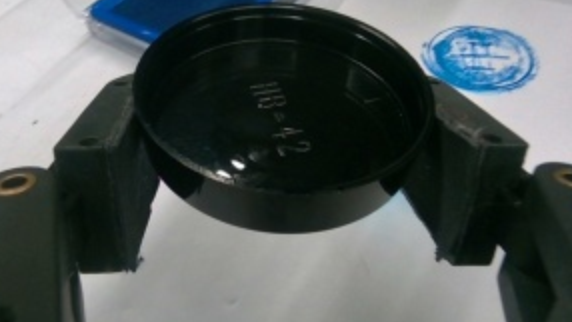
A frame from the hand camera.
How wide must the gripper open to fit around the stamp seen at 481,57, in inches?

1.9

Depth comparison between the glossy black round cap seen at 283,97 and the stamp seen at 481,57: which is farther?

stamp

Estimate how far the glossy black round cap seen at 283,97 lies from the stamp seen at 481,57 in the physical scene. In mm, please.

133

